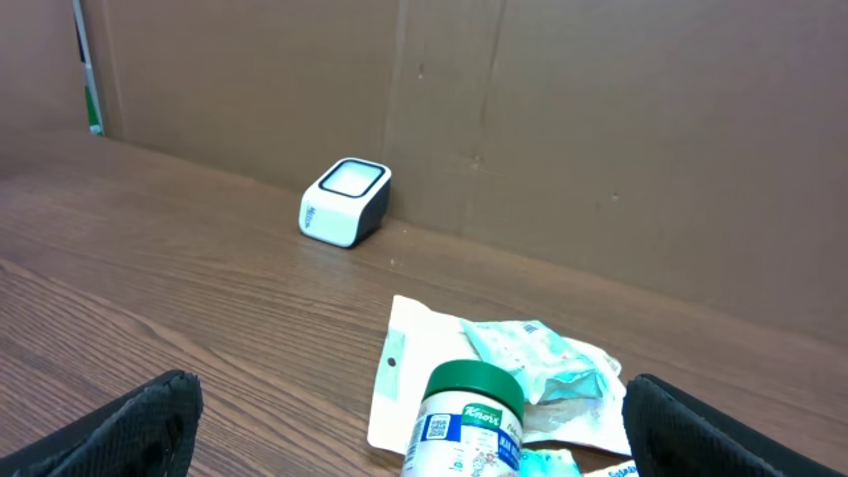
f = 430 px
To bring the camera into contact with one of the scanner or the jar, which needs less travel?
a: the jar b: the scanner
Answer:
a
If a depth image from this camera shows near things brighter, would the jar appear darker than the scanner?
a: yes b: no
Answer:
b
